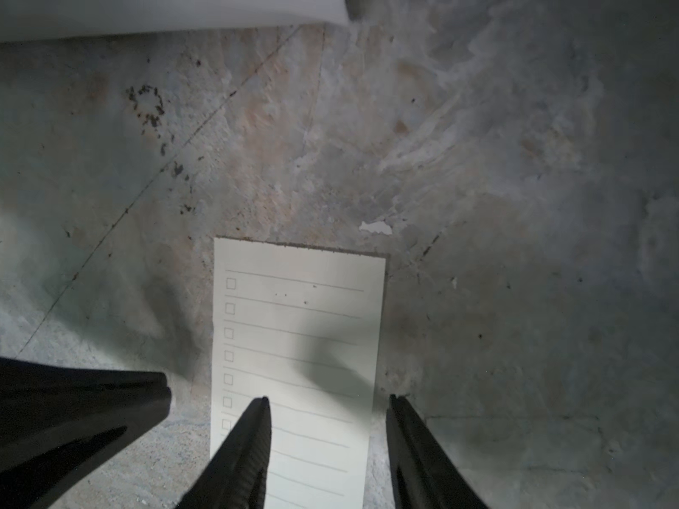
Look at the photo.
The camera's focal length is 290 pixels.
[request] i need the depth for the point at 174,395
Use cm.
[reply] 13.1
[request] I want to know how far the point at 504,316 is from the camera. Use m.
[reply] 0.101
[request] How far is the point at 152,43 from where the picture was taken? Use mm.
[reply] 112
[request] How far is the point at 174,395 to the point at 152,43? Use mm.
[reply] 144
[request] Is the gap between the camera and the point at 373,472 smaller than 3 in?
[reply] No
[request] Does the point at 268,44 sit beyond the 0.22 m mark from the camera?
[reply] No
